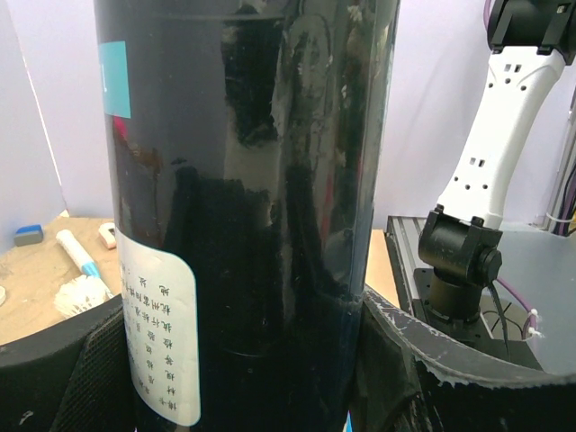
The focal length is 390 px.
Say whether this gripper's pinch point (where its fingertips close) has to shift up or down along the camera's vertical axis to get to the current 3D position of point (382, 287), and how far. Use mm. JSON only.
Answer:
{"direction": "down", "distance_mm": 84}

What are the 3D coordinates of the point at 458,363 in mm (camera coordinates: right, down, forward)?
(33, 29, 75)

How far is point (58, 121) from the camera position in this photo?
798 millimetres

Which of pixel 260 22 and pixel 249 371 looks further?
pixel 249 371

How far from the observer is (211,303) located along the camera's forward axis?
0.077 meters

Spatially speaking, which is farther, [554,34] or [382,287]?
[382,287]

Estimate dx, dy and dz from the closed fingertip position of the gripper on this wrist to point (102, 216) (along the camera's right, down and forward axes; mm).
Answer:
(-420, -25, 734)

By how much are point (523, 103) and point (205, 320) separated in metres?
0.450

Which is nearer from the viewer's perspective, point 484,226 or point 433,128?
point 484,226

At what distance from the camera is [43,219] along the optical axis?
81.2cm

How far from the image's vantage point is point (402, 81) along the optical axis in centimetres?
68.7

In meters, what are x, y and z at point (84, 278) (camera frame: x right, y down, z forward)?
(-0.279, 0.086, 0.518)

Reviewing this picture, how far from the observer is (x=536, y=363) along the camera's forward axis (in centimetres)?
44.7

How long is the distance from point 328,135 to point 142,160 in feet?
0.113

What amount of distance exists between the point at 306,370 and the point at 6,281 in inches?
27.78

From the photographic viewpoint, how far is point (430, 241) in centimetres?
46.8

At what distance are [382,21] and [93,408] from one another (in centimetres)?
10.4

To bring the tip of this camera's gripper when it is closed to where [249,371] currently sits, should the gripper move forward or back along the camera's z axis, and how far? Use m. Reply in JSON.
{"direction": "back", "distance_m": 0.065}

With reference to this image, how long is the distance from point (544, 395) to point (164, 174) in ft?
0.211

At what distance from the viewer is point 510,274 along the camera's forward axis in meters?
0.612

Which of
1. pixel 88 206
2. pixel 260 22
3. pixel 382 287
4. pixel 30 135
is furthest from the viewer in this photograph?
pixel 88 206

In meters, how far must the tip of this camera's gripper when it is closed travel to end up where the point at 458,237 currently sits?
0.362

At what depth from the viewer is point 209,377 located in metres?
0.083

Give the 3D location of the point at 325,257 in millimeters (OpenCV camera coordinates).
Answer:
(8, 9, 80)

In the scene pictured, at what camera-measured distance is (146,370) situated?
0.089m

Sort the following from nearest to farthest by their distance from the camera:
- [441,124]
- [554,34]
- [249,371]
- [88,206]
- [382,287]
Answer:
[249,371] → [554,34] → [382,287] → [441,124] → [88,206]

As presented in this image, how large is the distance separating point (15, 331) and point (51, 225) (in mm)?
345
